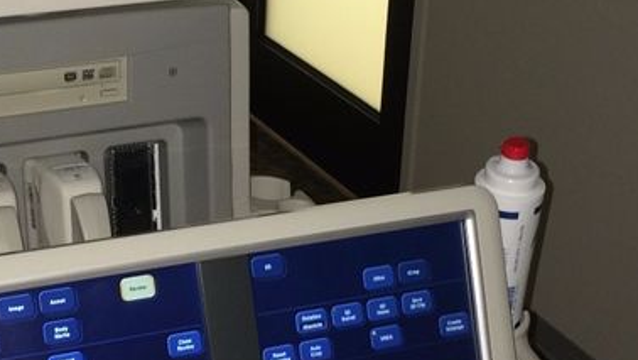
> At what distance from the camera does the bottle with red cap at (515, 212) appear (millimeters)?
1359
